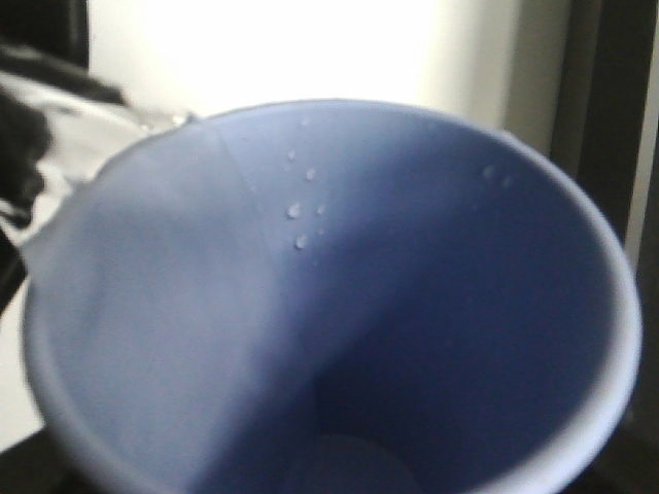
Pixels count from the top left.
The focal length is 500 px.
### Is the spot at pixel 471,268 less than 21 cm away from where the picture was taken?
yes

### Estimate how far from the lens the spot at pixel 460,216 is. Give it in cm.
about 11.6 cm

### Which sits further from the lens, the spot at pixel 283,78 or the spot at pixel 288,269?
the spot at pixel 283,78

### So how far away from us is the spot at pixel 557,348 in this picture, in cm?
about 8.9 cm

